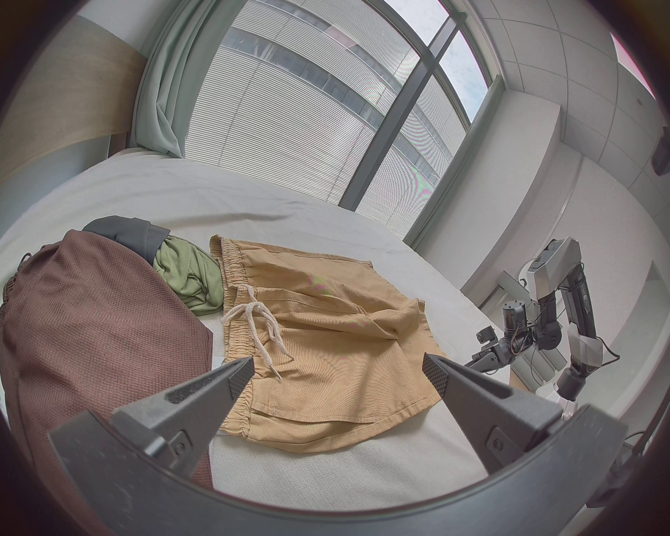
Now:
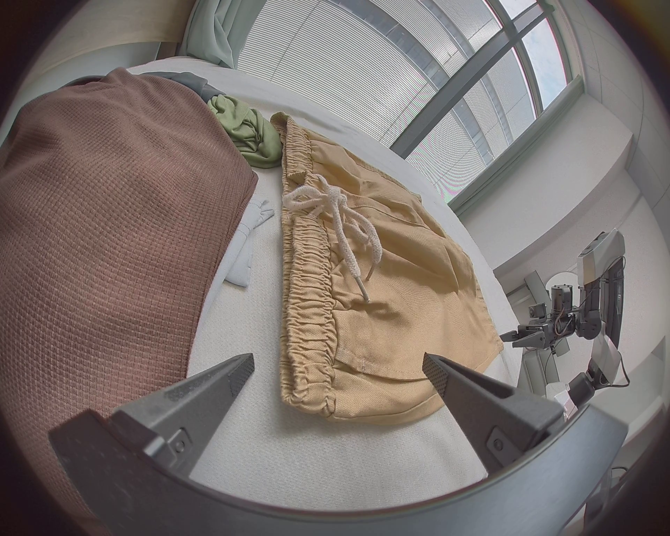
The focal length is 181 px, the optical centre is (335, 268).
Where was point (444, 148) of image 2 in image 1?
[390, 184]
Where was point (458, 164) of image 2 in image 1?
[407, 194]
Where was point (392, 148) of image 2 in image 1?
[343, 197]
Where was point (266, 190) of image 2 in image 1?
[222, 340]
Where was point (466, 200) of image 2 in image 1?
[424, 223]
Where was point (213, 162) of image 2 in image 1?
[175, 342]
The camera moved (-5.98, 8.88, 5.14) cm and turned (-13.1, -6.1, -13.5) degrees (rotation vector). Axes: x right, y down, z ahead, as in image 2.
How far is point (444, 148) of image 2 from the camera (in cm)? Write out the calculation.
Match in image 1: (390, 184)
Lens distortion: too large to triangulate
Depth: about 122.4 cm
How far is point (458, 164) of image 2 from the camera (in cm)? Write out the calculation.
Match in image 1: (407, 194)
Lens distortion: too large to triangulate
Depth: about 136.7 cm
